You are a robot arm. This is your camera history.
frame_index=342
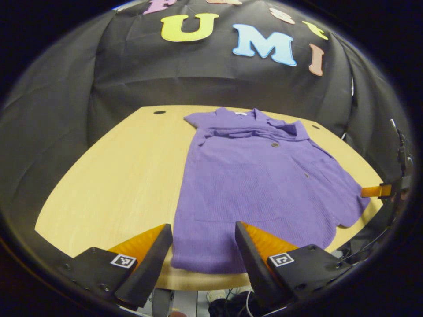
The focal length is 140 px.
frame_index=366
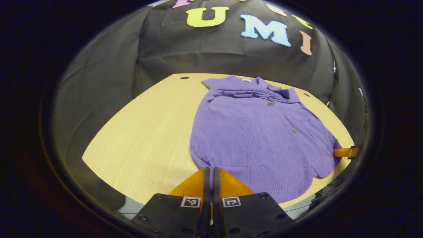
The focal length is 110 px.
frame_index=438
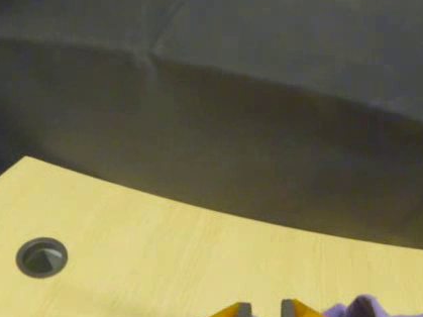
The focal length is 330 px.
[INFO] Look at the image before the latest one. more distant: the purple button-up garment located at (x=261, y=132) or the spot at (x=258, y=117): spot at (x=258, y=117)
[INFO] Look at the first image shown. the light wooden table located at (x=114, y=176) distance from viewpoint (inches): 9.8
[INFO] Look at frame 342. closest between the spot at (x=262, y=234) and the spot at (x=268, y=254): spot at (x=268, y=254)
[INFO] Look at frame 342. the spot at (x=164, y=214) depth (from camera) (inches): 7.8
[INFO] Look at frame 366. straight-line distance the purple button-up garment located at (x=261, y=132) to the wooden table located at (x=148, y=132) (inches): 11.1
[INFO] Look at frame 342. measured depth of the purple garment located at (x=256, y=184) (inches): 10.2
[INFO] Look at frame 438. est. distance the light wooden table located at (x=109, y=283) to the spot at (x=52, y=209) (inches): 5.2
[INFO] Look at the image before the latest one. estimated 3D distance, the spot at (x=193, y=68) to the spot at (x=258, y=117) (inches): 26.7
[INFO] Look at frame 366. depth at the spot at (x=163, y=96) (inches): 15.3
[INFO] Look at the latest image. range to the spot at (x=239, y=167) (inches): 14.4
